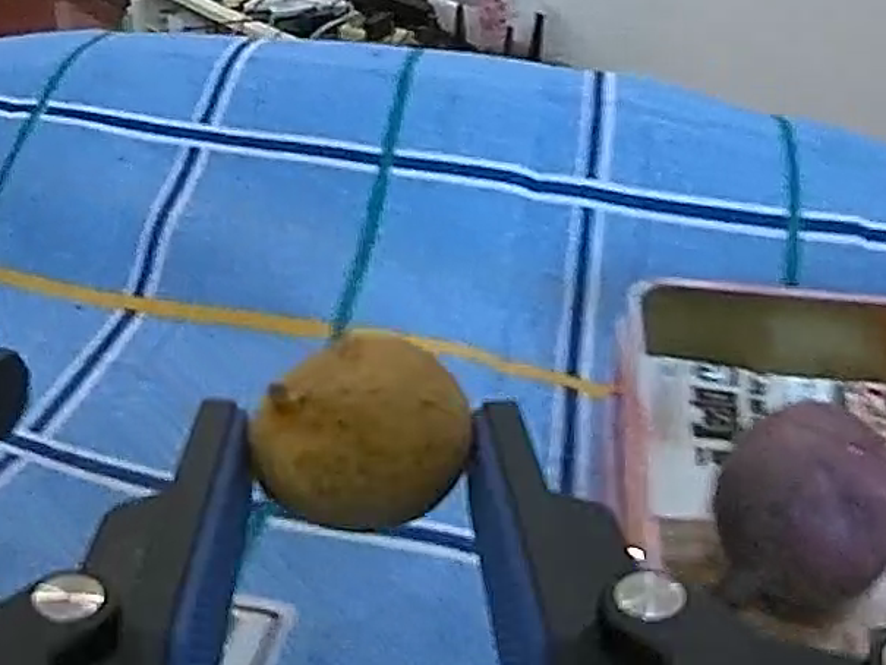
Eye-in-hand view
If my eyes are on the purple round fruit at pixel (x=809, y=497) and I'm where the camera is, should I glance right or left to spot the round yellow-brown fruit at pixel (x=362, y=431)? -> left
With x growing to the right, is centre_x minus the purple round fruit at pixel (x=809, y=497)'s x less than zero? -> yes
